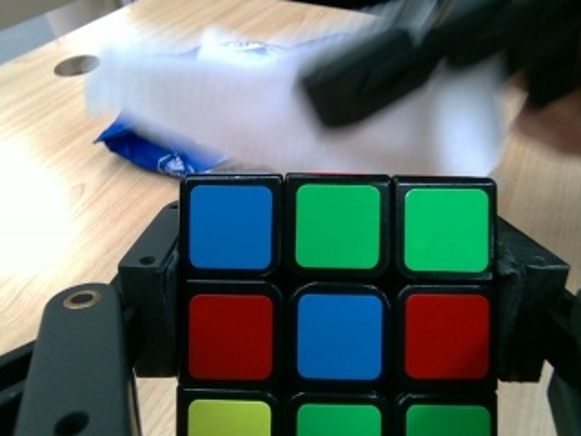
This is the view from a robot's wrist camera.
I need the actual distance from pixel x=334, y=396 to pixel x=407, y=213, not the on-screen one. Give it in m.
0.037
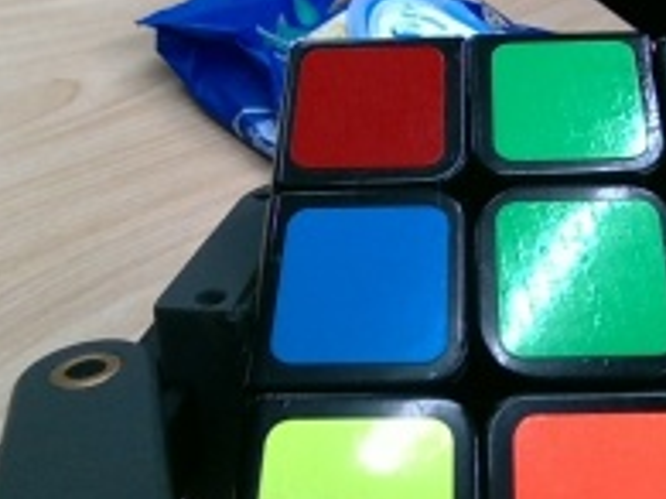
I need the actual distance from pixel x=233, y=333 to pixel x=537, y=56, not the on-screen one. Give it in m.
0.044
